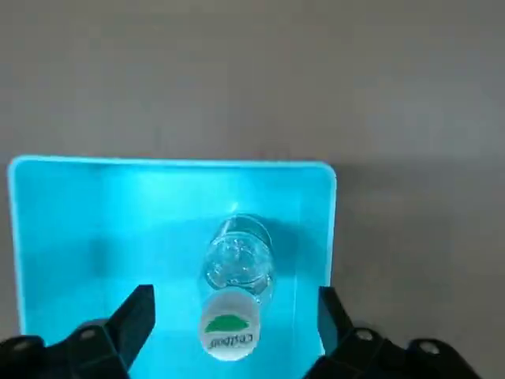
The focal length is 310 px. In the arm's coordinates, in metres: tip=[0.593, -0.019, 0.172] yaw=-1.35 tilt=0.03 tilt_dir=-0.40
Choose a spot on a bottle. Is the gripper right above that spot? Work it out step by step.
Bottle: pixel (237, 264)
Going straight down, the gripper lands at: (237, 292)
Gap right in the image ≈ -0.003 m
Gap up in the image ≈ -0.002 m
Image right, in the arm's axes = (cos(yaw), sin(yaw)) = (cos(-1.35), sin(-1.35)) = (0.219, -0.976)
Image up, in the arm's axes = (-sin(yaw), cos(yaw)) = (0.976, 0.219)
Move = gap right * image right + gap up * image up = -0.003 * (0.219, -0.976) + (-0.002) * (0.976, 0.219) = (-0.003, 0.002) m
Goal = tip + move = (0.593, -0.019) + (-0.003, 0.002) = (0.590, -0.017) m
Length of the move = sqrt((-0.003)^2 + 0.002^2) = 0.004 m
Lined up (within 0.02 m)? 0.004 < 0.02, so yes
